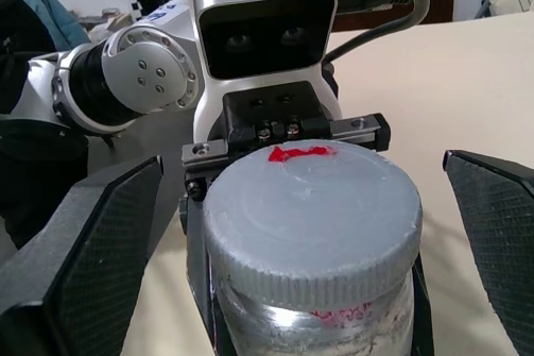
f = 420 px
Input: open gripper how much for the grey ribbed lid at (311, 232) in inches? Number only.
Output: 1.7
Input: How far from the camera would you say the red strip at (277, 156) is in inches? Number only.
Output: 4.1
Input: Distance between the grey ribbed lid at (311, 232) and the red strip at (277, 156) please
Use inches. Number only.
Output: 1.1
